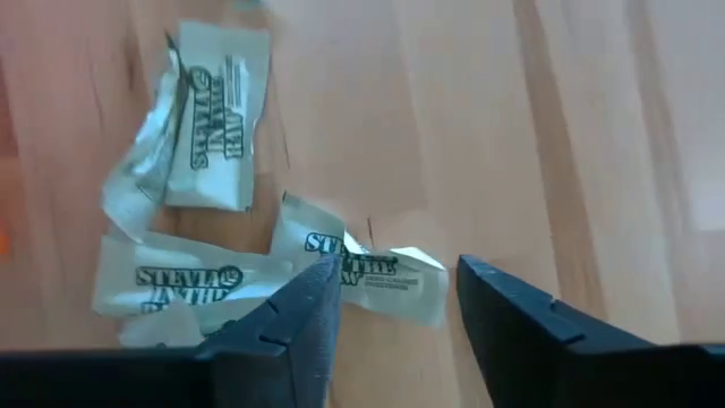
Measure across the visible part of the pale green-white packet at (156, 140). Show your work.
Real size ≈ 5.1 cm
Opposite edges: (118, 226), (184, 81)
Size in the image = √((184 - 118)² + (226 - 81)²) = 159 px
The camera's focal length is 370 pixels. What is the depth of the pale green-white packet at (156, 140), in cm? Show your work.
Distance from the camera = focal length · real size / size in the image = 370 · 5.1 / 159 = 11.9 cm
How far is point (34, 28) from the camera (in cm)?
12.3
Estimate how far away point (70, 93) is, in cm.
12.4
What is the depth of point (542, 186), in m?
0.14
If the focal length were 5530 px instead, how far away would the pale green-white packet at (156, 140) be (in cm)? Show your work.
Distance from the camera = focal length · real size / size in the image = 5530 · 5.1 / 159 = 177.4 cm
